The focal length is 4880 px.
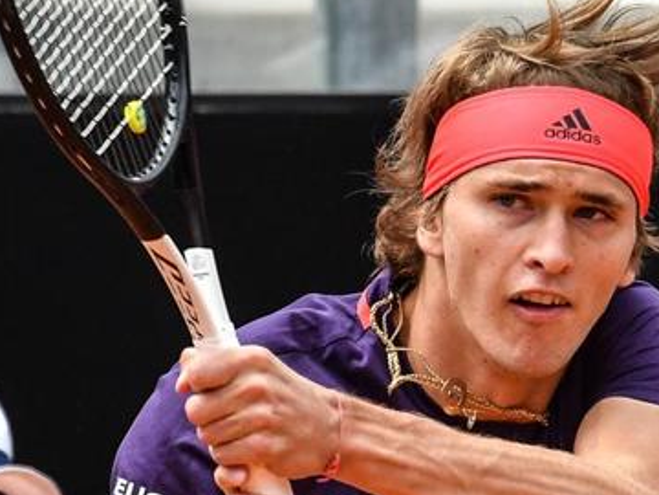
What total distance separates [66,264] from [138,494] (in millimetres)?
1935

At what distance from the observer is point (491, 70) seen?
676cm

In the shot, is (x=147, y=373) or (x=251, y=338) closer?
(x=251, y=338)

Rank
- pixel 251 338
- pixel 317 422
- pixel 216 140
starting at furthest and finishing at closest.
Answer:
pixel 216 140
pixel 251 338
pixel 317 422

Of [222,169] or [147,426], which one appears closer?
[147,426]

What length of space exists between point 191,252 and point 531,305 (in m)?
0.76

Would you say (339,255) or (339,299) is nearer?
(339,299)

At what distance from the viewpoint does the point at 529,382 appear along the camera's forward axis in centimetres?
670

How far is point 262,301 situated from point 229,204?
18 cm

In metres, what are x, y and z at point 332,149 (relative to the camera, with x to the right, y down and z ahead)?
(0.00, -0.17, 8.41)

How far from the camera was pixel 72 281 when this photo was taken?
838cm

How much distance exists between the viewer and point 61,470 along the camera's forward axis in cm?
831

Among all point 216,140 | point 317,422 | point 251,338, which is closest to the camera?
point 317,422

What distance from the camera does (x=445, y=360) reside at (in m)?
6.73

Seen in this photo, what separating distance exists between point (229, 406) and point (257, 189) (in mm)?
2991

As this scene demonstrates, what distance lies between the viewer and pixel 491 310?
641cm

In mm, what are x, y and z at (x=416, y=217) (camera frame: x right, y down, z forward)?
(125, -44, 7037)

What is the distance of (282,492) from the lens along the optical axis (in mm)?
5600

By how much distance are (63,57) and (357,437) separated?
787mm

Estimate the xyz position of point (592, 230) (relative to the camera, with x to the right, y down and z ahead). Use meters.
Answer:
(0.34, -0.02, 6.41)

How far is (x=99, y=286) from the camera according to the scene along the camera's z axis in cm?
838

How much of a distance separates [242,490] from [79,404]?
2.80 meters

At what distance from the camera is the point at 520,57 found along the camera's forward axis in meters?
6.74
